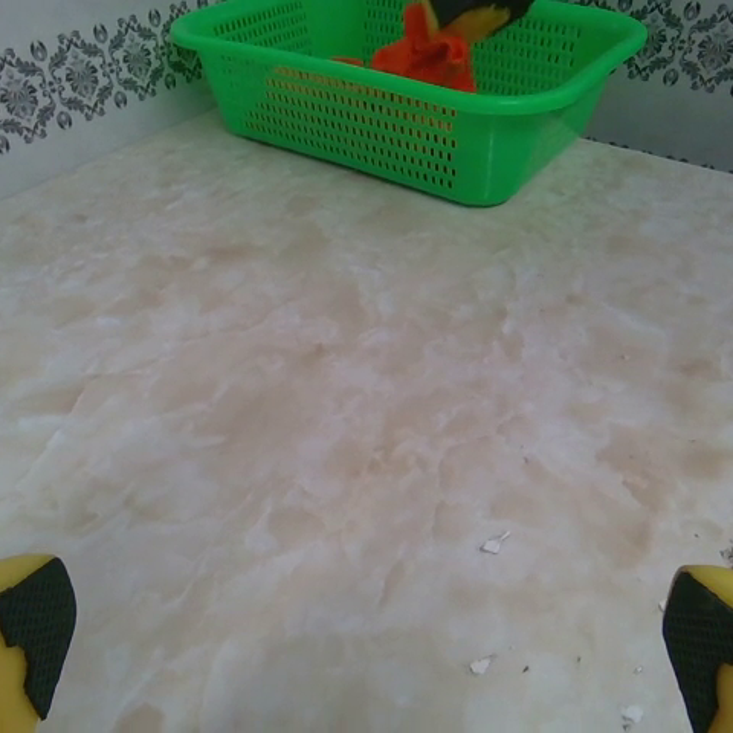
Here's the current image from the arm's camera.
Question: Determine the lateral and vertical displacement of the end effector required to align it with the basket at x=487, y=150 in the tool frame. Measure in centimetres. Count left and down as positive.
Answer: [-8.5, -2.7]

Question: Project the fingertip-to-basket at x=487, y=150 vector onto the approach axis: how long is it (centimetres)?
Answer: 37.9

